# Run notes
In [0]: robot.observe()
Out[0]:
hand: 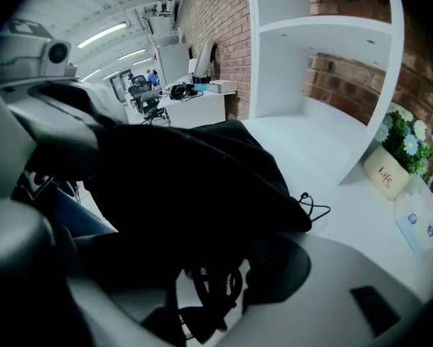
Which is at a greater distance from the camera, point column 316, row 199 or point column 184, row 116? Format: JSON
{"value": "point column 184, row 116"}

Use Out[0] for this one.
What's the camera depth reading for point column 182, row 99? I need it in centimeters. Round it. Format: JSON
{"value_cm": 70}

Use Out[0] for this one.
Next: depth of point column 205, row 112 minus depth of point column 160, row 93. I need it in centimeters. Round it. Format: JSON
{"value_cm": -25}

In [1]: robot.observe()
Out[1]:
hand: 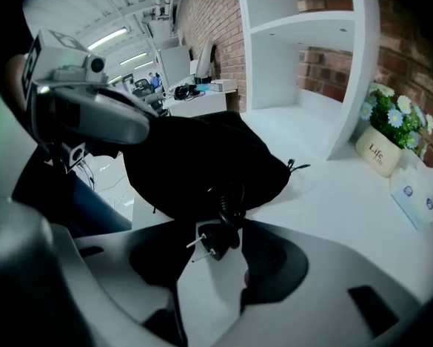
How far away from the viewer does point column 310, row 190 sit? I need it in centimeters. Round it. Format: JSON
{"value_cm": 14}

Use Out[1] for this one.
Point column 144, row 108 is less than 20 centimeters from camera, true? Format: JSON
{"value": true}

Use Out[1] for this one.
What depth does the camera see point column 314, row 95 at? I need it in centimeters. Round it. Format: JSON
{"value_cm": 26}

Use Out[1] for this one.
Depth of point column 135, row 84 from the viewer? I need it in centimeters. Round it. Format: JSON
{"value_cm": 160}

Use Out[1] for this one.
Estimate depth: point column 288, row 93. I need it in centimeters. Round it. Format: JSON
{"value_cm": 32}

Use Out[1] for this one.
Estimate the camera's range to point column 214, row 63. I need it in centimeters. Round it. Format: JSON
{"value_cm": 89}

